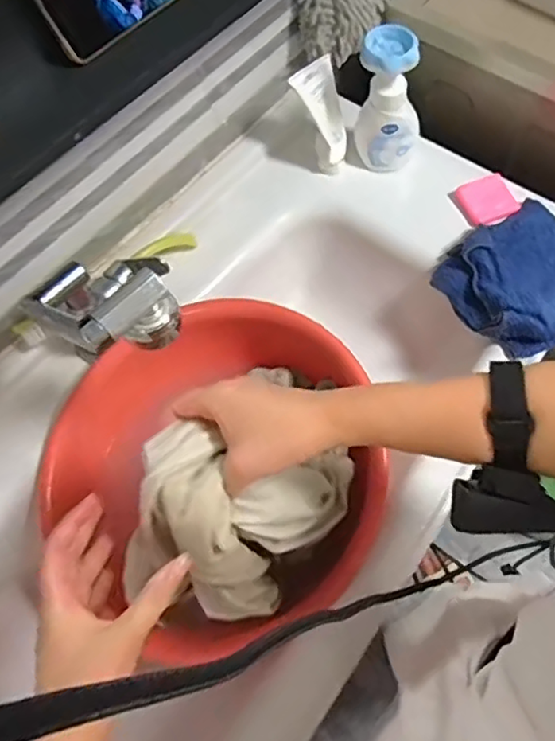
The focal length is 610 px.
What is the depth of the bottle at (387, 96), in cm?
79.8
